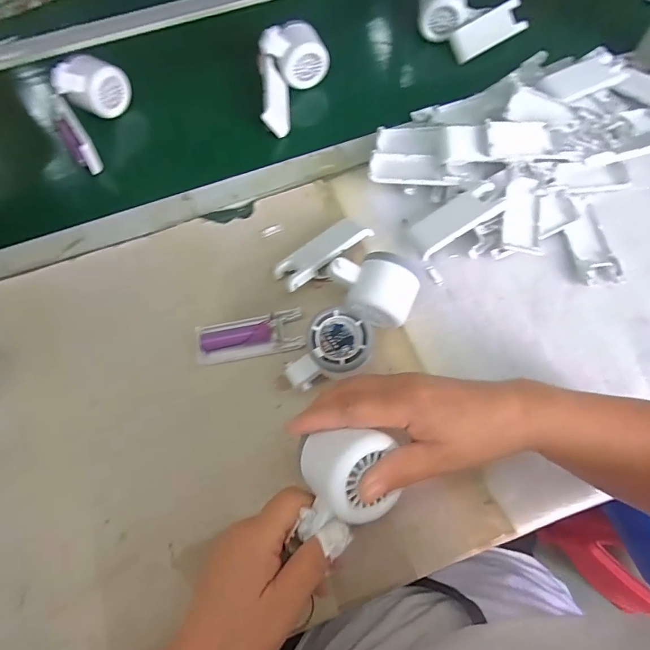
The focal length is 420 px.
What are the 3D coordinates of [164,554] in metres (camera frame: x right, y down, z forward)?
(-0.133, 0.191, 0.349)

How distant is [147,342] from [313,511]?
245 mm

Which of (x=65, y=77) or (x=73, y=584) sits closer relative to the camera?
(x=73, y=584)

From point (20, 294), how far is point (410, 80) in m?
0.544

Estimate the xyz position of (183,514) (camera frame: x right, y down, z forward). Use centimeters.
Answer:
(-12.2, 16.3, 36.2)

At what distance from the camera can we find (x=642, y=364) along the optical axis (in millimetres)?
393

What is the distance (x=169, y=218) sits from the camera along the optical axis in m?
0.466

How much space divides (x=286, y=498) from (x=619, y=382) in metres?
0.325

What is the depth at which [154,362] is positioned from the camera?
409 mm

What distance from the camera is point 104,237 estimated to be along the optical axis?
0.463m

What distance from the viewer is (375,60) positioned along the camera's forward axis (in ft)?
1.867

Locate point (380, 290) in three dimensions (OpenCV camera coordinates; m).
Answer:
(0.051, -0.032, 0.383)

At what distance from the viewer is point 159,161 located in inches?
23.09

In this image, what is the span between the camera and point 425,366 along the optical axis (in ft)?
1.303

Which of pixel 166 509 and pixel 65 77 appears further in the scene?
pixel 65 77

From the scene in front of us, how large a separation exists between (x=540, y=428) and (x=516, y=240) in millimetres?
225

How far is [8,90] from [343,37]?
2.074 feet

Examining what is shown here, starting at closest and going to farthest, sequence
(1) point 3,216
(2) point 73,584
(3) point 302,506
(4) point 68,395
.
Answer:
(3) point 302,506 < (2) point 73,584 < (4) point 68,395 < (1) point 3,216

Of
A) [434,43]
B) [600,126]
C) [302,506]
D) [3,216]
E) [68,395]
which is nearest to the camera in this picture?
[302,506]

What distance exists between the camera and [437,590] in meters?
0.362

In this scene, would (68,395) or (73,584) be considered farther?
(68,395)

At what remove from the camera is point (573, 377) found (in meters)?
0.390

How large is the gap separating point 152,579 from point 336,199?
40.1 centimetres
